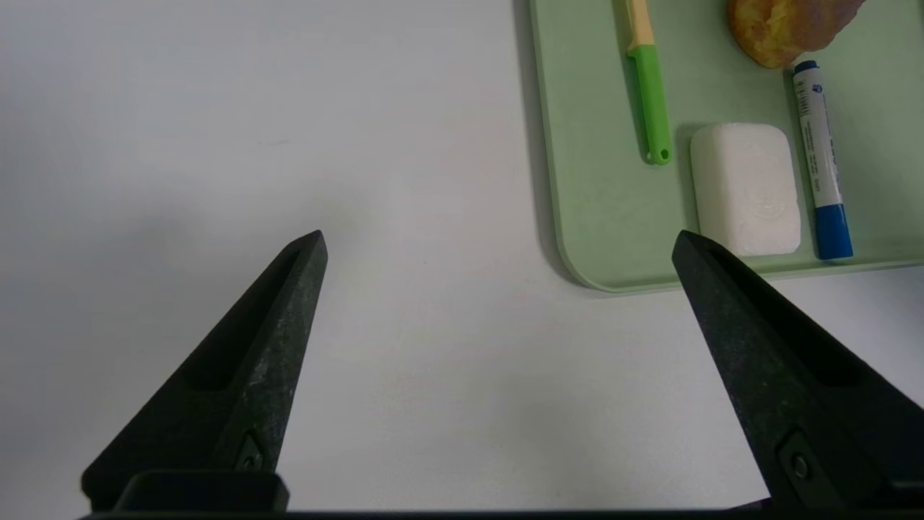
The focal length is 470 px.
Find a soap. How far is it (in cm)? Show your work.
Pixel: (746, 189)
Edge pixels: (737, 122), (754, 256)
Span in the image = sqrt((754 - 737)^2 + (256 - 122)^2) = 135 px
Actual span ≈ 8.5 cm
Depth = focal length * actual span / span in the image = 470 * 8.5 / 135 = 29.6 cm
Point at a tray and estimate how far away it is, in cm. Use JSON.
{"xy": [606, 212], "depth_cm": 28.8}
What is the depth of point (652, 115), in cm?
29.3
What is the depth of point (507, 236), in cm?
27.0
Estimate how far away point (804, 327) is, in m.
0.085
